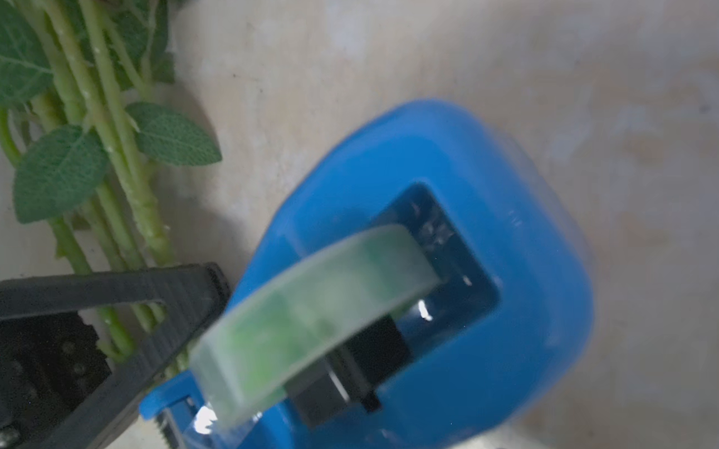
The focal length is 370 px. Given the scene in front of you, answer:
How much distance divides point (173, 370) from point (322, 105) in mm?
95

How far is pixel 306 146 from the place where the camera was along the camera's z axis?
0.125m

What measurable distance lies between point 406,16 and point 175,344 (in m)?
0.115

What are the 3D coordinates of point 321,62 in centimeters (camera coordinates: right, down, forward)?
(-1.1, -4.7, 12.0)

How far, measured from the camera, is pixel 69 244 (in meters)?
0.153

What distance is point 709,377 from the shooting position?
0.254 ft

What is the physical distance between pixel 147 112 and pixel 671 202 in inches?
6.25

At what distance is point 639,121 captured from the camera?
8.2 cm

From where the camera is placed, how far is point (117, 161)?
0.135 m

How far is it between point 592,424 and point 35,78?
186 mm

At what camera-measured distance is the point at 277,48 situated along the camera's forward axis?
128mm

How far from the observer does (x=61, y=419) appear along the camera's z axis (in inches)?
4.80

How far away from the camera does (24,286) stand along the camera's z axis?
11.3 cm

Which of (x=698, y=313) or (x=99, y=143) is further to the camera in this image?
(x=99, y=143)

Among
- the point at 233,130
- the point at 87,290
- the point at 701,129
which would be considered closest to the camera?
the point at 701,129

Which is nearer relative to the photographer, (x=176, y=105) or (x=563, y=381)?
(x=563, y=381)

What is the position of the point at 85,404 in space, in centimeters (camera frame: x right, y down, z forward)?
(-7.8, 4.8, 11.4)
